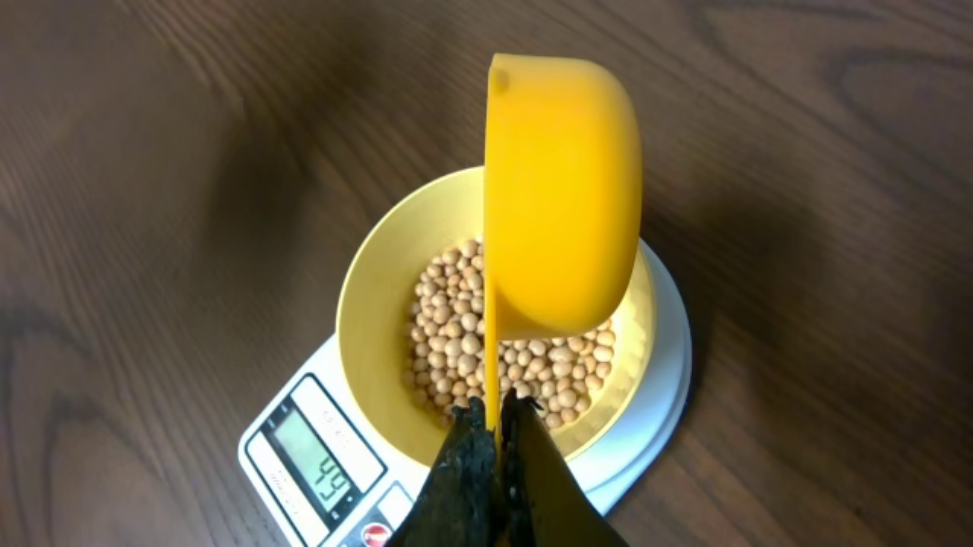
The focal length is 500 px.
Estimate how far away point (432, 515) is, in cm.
6.3
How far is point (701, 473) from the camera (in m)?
0.218
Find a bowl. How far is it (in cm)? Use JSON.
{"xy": [434, 219], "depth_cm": 21.4}
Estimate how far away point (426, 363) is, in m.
0.210
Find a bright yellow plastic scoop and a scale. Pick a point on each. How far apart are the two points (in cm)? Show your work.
Bright yellow plastic scoop: pixel (563, 189), depth ~ 9.2 cm
Scale: pixel (336, 480), depth ~ 23.6 cm
Difference in the image plane ~ 14.4 cm
Depth difference = 23.6 - 9.2 = 14.4 cm
Total distance = sqrt(difference in the image plane**2 + depth difference**2) = sqrt(14.4**2 + 14.4**2) = 20.4 cm
